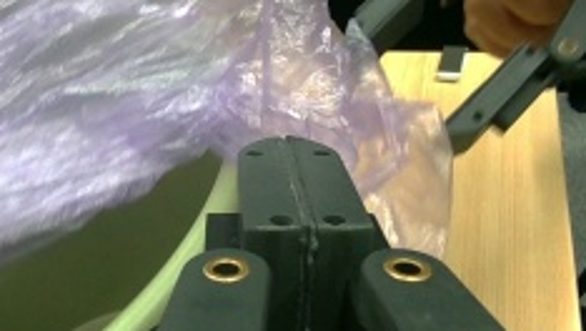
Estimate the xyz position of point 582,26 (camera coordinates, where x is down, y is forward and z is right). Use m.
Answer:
(-0.043, 0.180, 0.090)

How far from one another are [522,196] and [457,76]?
0.153 m

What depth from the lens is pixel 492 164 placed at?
0.422m

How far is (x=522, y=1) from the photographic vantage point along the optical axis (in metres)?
0.229

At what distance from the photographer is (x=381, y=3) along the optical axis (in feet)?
0.618

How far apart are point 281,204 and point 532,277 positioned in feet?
0.979

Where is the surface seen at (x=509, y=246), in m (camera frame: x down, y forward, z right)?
(0.052, 0.362, 0.138)

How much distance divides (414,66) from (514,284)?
0.828 ft

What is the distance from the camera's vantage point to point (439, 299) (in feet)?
0.232

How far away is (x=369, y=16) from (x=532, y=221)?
0.816ft

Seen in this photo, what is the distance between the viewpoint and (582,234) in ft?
3.627

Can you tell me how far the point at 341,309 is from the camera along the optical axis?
0.284ft

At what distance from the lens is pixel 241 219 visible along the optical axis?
0.087m

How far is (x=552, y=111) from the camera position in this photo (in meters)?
0.460

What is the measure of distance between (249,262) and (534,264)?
0.320 meters

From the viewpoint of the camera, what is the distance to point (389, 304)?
69 millimetres

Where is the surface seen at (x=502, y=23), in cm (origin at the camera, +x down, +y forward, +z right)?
(-6.2, 24.8, 9.0)
